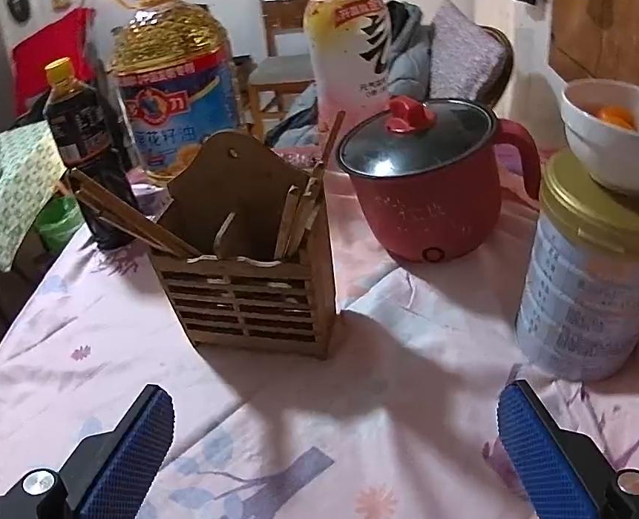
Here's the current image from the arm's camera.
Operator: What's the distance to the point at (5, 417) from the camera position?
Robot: 38.6 centimeters.
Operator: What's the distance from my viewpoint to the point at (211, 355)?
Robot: 43.5 centimeters.
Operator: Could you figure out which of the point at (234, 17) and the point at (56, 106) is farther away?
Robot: The point at (234, 17).
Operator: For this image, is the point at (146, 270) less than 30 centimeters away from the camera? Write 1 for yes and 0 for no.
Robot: 0
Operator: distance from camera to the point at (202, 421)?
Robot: 37.8 centimeters.
